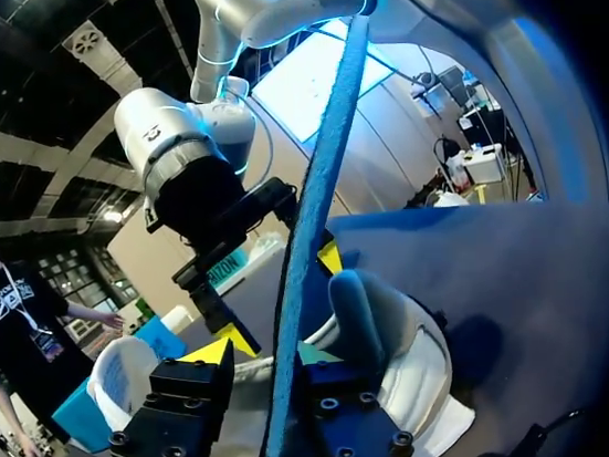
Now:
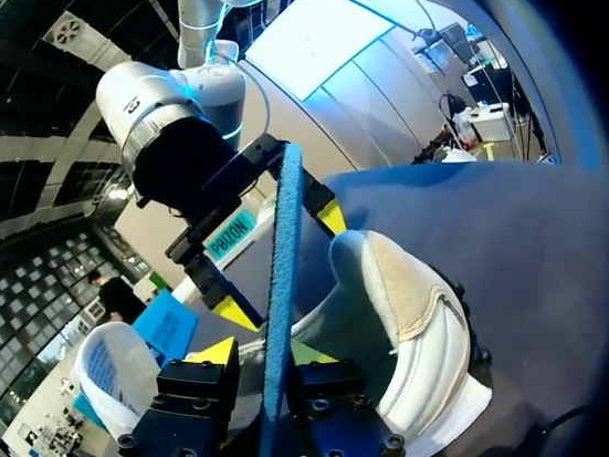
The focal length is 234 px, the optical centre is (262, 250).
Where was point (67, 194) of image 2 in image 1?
[63, 207]
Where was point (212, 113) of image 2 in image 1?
[224, 150]
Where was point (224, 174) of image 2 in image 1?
[235, 211]
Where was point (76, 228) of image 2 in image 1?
[68, 243]
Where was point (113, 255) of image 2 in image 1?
[101, 276]
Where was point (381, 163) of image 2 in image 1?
[375, 207]
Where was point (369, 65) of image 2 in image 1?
[369, 110]
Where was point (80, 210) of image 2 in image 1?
[73, 226]
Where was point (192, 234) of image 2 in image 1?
[200, 262]
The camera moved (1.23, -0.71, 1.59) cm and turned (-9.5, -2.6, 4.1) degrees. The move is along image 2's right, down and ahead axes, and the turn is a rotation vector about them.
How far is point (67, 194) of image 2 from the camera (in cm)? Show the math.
Match in image 1: (63, 207)
Lens distortion: too large to triangulate
Depth ≈ 542.6 cm
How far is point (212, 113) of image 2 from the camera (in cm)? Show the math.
Match in image 1: (224, 150)
Lens distortion: too large to triangulate
Depth ≈ 27.3 cm
